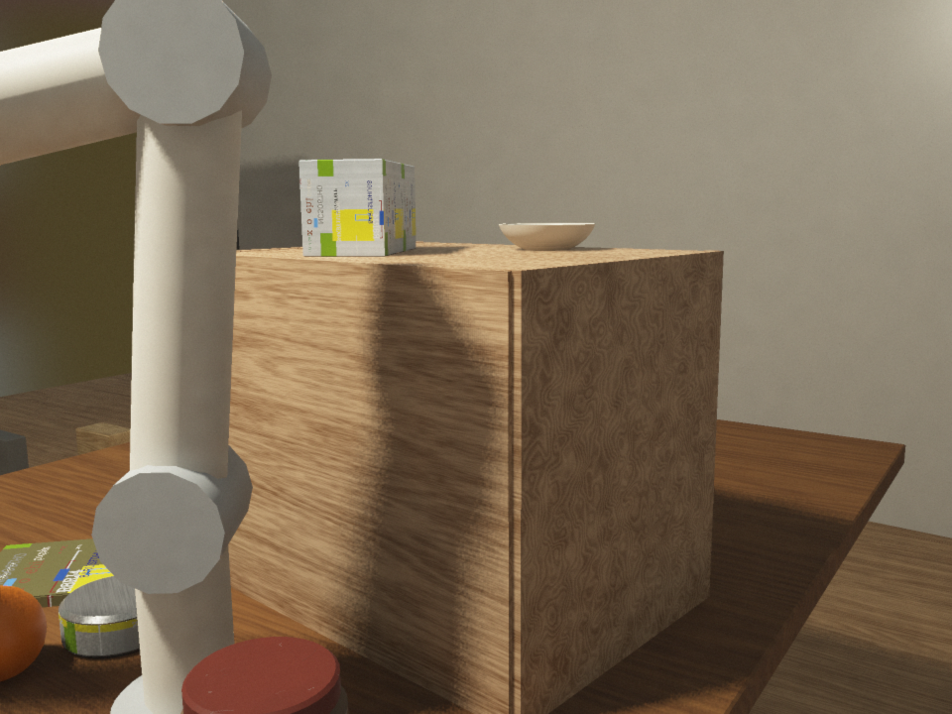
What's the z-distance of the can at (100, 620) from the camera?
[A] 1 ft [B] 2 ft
B
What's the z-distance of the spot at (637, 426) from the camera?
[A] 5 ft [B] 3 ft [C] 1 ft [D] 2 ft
D
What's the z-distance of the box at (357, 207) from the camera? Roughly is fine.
2 ft
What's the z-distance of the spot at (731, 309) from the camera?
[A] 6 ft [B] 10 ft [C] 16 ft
B
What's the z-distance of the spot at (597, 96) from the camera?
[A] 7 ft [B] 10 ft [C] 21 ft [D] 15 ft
B
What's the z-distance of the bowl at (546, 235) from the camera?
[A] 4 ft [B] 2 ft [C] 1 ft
B
